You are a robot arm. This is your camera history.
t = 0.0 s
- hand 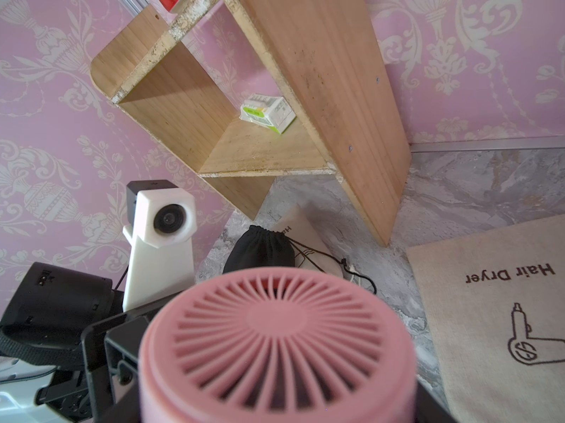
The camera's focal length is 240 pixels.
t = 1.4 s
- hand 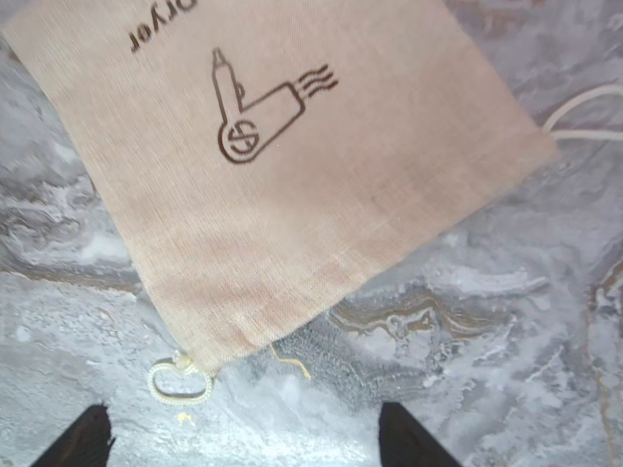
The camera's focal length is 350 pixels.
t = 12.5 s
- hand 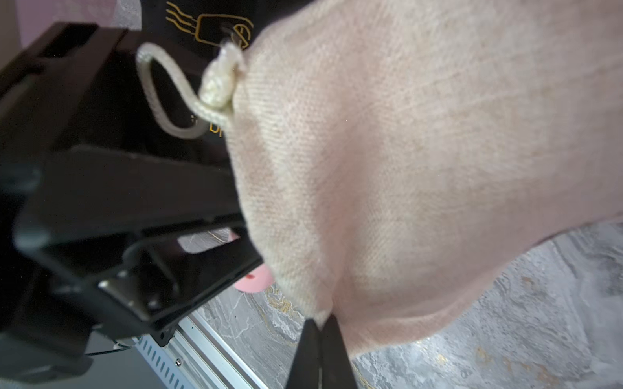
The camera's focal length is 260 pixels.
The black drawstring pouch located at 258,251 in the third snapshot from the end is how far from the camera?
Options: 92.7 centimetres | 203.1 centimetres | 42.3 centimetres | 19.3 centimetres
42.3 centimetres

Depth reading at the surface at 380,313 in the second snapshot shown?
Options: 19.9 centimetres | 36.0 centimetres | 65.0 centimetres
19.9 centimetres

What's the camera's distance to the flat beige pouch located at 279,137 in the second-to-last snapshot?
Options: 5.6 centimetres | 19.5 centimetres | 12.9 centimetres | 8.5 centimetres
19.5 centimetres

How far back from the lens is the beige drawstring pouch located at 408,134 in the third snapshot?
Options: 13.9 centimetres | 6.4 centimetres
6.4 centimetres

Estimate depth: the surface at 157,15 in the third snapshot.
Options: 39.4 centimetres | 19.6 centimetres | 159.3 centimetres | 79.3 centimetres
19.6 centimetres

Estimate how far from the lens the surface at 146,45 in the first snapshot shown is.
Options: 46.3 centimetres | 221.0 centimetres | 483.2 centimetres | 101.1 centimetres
46.3 centimetres

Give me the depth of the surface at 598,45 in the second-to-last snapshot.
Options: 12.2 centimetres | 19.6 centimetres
19.6 centimetres

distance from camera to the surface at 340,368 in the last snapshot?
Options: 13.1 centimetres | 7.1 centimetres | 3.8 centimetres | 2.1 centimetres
7.1 centimetres

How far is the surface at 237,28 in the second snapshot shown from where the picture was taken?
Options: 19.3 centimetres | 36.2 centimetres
19.3 centimetres

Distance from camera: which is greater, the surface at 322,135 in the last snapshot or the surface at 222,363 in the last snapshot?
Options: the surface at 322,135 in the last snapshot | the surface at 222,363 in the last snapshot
the surface at 222,363 in the last snapshot

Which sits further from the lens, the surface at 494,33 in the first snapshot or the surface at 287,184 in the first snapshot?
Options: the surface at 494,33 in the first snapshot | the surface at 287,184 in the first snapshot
the surface at 287,184 in the first snapshot

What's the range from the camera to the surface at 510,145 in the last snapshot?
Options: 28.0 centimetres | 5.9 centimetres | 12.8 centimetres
5.9 centimetres

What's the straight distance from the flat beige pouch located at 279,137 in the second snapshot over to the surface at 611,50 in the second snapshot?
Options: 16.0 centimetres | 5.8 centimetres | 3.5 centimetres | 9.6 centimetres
16.0 centimetres

